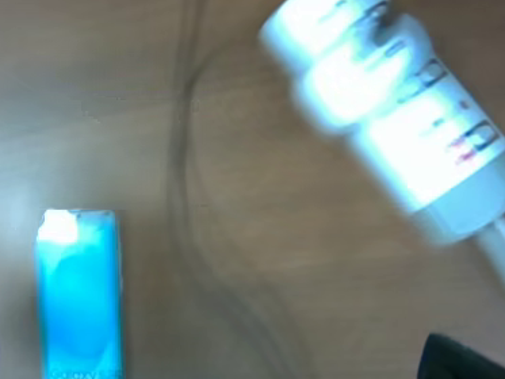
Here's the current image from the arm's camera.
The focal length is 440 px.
> teleop check: sideways distance from claw to the phone at (79, 233) (metres)? Leave out the unit. Count right as positive.
-0.107
> How far forward of the tool tip is the phone at (79, 233), along the tool axis (metres)? Leave out the unit.
0.240
